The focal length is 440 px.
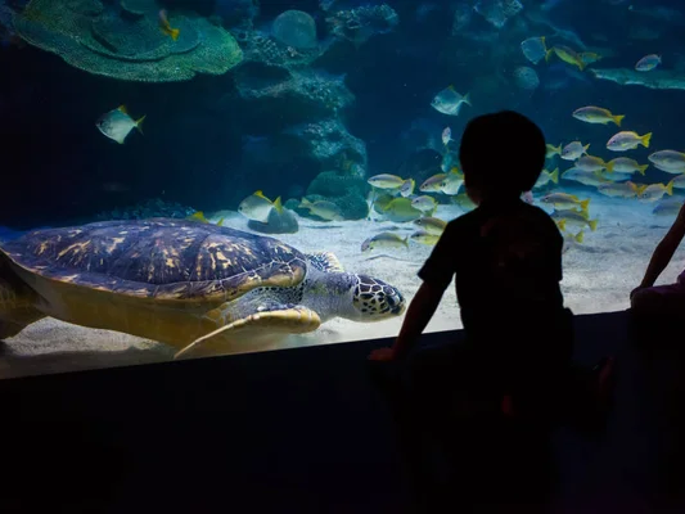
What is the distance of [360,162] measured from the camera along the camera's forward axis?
879cm

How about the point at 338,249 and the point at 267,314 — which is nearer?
the point at 267,314

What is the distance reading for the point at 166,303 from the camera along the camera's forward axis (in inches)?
89.6

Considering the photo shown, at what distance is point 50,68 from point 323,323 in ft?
22.2

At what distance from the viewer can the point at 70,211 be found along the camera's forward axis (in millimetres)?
7410

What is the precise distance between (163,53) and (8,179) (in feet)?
10.1

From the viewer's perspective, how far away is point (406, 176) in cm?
970

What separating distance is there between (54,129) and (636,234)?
30.0 ft

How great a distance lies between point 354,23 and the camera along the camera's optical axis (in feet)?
31.8

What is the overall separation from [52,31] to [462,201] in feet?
19.8

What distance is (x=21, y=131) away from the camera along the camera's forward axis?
22.2 ft

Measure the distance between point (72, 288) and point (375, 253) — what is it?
352 centimetres

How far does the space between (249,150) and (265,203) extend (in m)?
3.22

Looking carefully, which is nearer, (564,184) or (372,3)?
(372,3)

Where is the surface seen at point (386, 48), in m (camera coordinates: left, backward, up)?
(-1.09, -11.07, 5.20)

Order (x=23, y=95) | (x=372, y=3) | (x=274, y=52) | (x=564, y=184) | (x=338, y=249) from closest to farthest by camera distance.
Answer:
(x=338, y=249)
(x=23, y=95)
(x=274, y=52)
(x=372, y=3)
(x=564, y=184)

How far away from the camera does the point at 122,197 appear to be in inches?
305

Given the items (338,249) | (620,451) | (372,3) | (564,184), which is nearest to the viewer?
(620,451)

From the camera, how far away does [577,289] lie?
372cm

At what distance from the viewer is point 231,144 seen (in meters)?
8.62

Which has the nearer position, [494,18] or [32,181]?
[32,181]

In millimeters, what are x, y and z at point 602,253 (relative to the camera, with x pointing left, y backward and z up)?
(-3049, -5209, 38)

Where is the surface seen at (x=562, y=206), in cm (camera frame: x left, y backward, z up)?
(-277, -559, 64)
